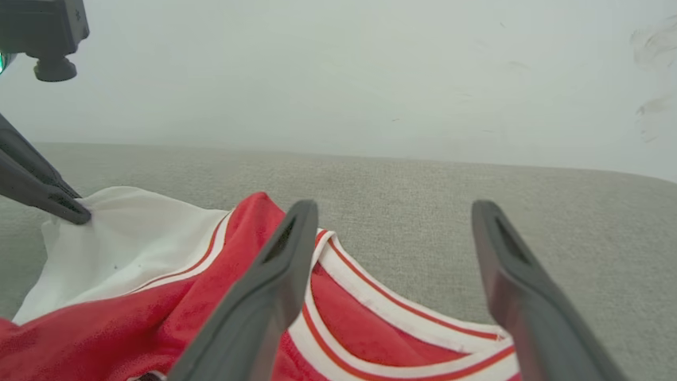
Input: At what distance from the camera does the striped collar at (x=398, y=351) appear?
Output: 19.8 cm.
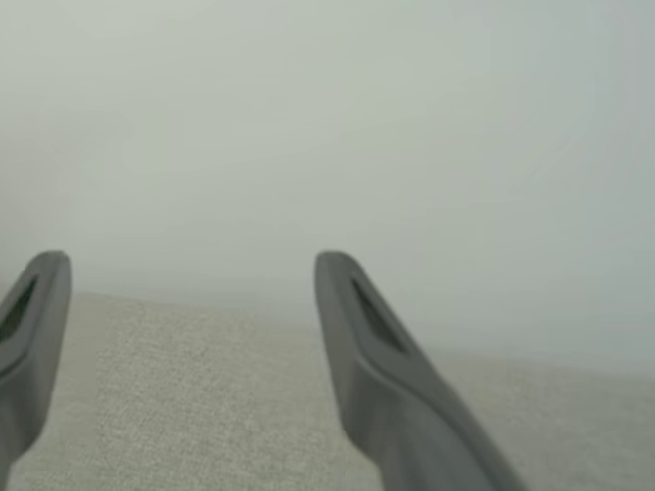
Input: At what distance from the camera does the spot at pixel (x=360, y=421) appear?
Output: 8.8 cm.
